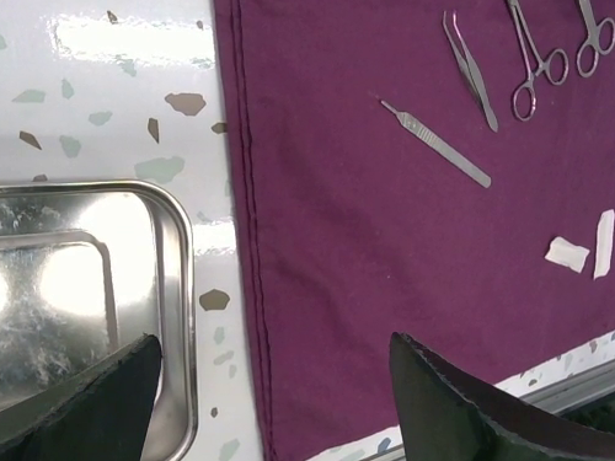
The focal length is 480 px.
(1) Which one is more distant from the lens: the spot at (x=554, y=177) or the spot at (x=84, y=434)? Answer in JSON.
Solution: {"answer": "spot at (x=554, y=177)"}
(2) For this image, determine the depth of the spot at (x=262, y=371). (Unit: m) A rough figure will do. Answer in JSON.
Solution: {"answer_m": 0.31}
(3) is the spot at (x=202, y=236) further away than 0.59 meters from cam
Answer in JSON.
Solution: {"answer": false}
